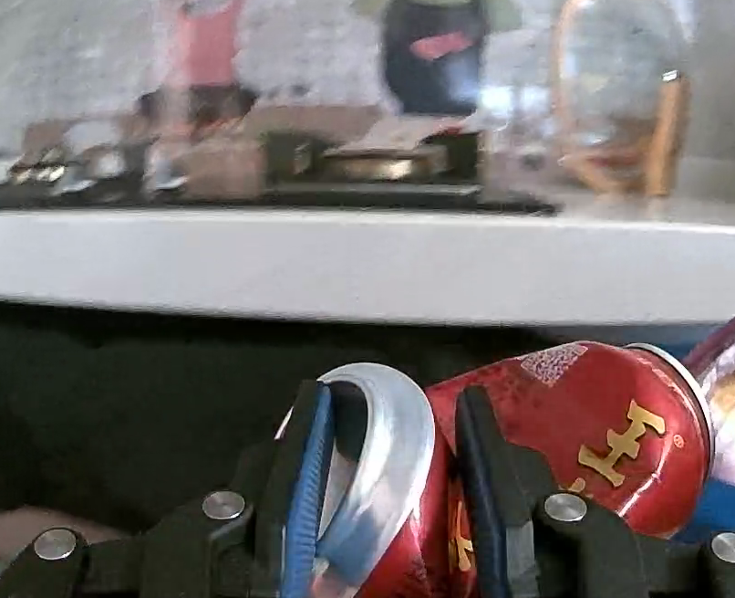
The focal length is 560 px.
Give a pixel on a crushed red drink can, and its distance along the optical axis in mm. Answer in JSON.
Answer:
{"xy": [582, 446], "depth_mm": 115}

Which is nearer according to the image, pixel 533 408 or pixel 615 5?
pixel 533 408

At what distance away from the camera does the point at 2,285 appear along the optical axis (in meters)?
0.31

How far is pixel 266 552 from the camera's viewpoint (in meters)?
0.07

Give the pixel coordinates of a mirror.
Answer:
(618, 81)

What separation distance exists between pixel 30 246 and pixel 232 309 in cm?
13.8

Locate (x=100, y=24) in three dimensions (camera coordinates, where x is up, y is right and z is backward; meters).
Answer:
(0.478, -0.485, -0.834)

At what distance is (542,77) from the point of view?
787mm

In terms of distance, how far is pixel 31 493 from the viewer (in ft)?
1.20

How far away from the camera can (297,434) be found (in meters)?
0.10

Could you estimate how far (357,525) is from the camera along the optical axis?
9.4 cm

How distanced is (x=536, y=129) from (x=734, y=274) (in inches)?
23.77

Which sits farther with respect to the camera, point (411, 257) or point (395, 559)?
point (411, 257)

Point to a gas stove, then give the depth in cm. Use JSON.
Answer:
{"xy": [208, 173], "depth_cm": 46.1}

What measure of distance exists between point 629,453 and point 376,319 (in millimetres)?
184

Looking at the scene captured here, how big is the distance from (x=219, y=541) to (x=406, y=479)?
3.7cm

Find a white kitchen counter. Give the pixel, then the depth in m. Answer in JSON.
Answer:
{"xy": [299, 264], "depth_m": 0.282}

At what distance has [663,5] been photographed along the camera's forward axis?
67.8 cm

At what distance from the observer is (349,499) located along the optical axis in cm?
9.7

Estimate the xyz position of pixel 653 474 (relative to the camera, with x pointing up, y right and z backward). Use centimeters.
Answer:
(-4.0, 6.2, -10.8)

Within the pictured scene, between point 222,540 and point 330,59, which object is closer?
point 222,540
